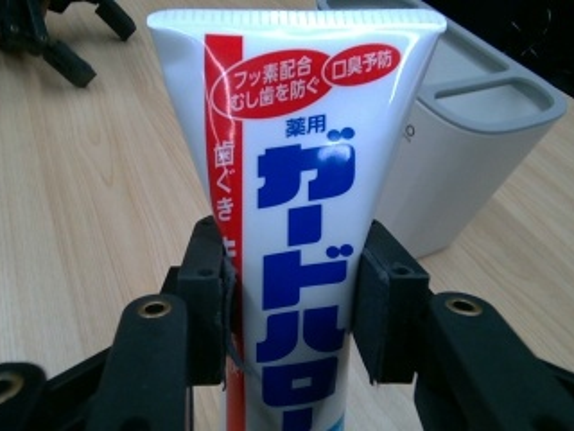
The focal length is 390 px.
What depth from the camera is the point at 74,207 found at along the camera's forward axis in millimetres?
257

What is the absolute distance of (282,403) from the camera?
0.307ft

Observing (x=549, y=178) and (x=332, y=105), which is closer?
(x=332, y=105)

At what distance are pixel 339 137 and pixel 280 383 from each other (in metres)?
0.058

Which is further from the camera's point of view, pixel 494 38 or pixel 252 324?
pixel 494 38

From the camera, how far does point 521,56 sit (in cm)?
176.9

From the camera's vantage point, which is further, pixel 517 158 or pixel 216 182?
pixel 517 158

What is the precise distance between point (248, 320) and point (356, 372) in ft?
0.494

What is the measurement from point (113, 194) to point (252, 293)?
0.221 metres

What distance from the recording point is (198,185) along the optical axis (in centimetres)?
28.6

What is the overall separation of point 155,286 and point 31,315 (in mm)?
69

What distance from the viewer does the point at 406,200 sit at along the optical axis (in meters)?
0.219

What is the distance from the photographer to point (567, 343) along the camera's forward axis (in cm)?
24.7

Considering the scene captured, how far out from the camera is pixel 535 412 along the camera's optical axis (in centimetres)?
5.0

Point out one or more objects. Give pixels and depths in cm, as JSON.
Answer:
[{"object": "holder", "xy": [465, 135], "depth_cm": 17.8}, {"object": "white toothpaste tube", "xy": [295, 180], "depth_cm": 7.6}]

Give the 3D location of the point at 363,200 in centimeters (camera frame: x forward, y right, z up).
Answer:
(8.0, 1.5, 0.3)

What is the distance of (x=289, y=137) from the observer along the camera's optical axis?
2.85 inches

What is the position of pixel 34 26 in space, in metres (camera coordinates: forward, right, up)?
(0.295, -0.203, 0.153)
